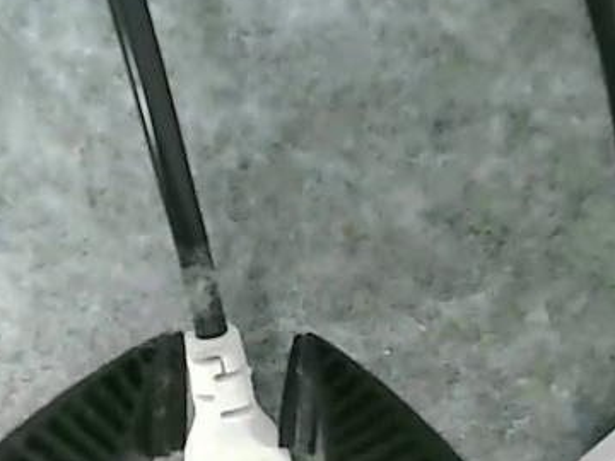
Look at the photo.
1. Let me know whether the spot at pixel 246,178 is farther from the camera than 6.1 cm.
yes
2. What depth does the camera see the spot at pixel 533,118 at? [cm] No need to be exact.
13
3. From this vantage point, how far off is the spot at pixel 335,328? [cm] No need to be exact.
14
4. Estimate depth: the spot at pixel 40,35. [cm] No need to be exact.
12
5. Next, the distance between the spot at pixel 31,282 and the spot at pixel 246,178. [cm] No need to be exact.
4
